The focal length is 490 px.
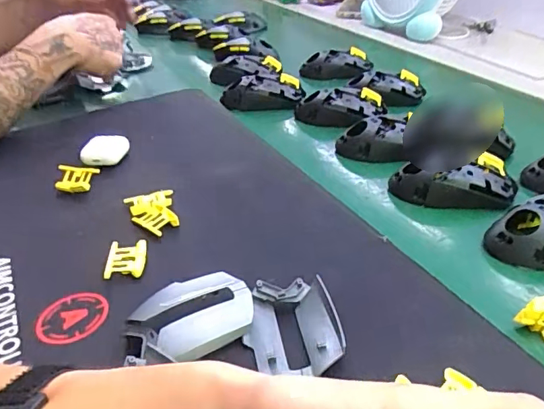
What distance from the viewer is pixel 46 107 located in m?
0.75

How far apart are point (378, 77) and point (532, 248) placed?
0.39m

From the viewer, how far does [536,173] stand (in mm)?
469

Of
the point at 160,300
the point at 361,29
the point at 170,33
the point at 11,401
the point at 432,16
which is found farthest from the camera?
the point at 361,29

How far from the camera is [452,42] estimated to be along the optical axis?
101.5 centimetres

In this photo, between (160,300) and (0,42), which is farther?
(0,42)

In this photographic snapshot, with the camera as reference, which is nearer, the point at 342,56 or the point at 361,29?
the point at 342,56

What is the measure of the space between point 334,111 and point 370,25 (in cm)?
59.3

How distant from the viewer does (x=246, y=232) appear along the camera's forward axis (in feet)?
1.61

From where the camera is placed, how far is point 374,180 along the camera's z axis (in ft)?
1.69

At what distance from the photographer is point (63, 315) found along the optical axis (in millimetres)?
356

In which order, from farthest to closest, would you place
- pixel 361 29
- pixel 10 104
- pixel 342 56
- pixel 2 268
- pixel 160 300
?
pixel 361 29 > pixel 342 56 > pixel 10 104 > pixel 2 268 > pixel 160 300

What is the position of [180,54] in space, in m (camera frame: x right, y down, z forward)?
(-0.178, -0.294, 0.988)

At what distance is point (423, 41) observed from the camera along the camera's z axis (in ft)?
3.27

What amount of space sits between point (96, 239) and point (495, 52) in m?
0.90

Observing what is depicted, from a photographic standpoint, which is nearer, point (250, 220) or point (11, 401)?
point (11, 401)

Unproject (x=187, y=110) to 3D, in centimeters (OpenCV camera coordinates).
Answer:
(-11.2, -12.6, 67.1)

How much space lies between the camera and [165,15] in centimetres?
110.6

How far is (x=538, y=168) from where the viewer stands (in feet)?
1.54

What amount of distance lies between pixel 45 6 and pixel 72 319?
25.64 inches

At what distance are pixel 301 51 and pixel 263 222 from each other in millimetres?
713

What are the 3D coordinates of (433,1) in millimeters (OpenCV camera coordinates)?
(308, -386, 924)

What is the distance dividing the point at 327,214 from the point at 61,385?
0.28 meters
